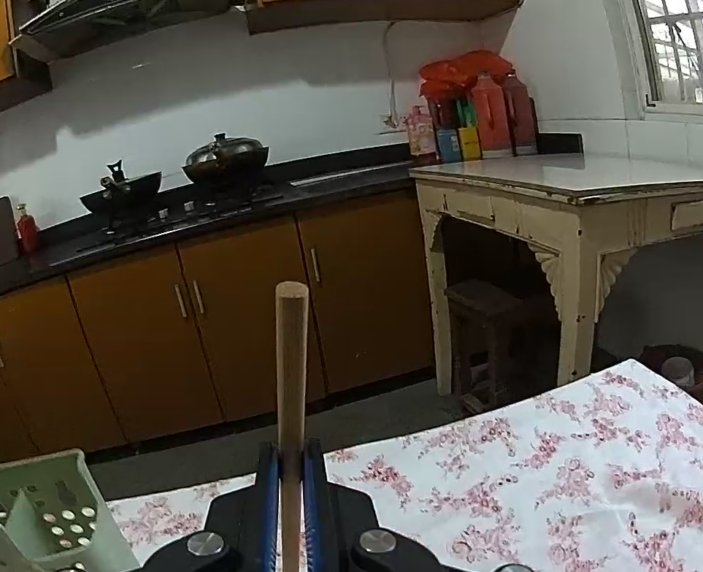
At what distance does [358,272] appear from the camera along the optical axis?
1514 millimetres

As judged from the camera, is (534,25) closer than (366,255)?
No

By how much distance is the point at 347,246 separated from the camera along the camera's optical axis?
1.48m

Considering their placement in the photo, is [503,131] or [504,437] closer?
[504,437]

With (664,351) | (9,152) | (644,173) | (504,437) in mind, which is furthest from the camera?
(9,152)

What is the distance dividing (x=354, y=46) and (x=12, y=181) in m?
1.66

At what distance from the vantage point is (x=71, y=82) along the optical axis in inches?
60.84

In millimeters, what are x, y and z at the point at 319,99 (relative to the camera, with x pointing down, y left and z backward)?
(-828, 121, -1878)

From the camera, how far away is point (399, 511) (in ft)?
1.18

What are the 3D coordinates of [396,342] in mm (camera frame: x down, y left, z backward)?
(205, -164, -1638)

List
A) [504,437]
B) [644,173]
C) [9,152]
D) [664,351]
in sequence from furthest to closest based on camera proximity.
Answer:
1. [9,152]
2. [664,351]
3. [644,173]
4. [504,437]

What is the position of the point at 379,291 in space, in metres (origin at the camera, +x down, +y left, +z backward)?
(0.019, -0.098, -1.557)

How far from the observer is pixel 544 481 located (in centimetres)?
36.5

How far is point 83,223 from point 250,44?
3.508 feet

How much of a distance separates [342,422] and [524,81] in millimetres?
1701

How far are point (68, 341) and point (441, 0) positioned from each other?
195.6 centimetres

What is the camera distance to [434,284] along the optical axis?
1.50 m

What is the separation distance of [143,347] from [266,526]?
1457 mm

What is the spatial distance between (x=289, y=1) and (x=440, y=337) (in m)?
1.34

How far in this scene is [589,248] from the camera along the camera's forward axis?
2.431 ft

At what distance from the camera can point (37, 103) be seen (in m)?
1.52

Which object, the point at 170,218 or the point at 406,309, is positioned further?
the point at 406,309

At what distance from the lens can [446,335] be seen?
1556 millimetres
